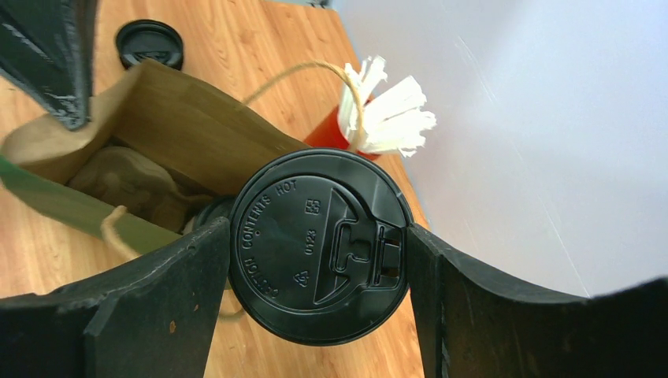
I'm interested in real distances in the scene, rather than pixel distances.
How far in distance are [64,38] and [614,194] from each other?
630mm

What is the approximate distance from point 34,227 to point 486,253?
704mm

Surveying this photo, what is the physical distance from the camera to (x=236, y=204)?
14.5cm

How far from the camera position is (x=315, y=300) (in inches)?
5.46

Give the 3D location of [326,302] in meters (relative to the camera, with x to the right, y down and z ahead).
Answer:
(-0.002, 0.047, 0.138)

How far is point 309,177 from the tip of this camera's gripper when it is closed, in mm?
22

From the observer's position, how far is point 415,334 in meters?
0.619

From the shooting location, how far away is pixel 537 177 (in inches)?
21.80

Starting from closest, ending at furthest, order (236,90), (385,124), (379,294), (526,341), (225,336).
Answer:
(526,341), (379,294), (225,336), (385,124), (236,90)

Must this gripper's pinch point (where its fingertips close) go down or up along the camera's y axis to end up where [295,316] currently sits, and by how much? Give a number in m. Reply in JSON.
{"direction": "down", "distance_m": 0.035}

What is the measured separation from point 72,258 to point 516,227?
66.8cm

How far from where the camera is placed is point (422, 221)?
73.4 cm

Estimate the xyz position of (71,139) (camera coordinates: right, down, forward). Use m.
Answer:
(-0.160, -0.029, 0.206)

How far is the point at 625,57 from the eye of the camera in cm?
44.3

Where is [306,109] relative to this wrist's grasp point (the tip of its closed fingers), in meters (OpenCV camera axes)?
(-0.043, -0.172, 0.525)

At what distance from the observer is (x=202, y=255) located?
114 millimetres

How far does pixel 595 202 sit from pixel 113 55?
29.97 inches

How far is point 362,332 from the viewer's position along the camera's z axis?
13.6 centimetres

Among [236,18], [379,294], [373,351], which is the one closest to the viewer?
[379,294]

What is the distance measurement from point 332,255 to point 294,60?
0.642m

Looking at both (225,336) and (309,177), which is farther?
(225,336)

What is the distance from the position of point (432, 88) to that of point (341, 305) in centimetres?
62.6

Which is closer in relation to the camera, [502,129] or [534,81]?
[534,81]

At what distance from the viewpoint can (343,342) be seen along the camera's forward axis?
0.137 metres

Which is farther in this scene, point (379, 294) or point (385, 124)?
point (385, 124)

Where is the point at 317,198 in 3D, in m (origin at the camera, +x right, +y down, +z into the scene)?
(-0.006, 0.005, 0.147)

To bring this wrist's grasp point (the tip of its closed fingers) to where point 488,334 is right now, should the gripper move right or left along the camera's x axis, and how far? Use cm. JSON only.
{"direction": "right", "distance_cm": 3.7}
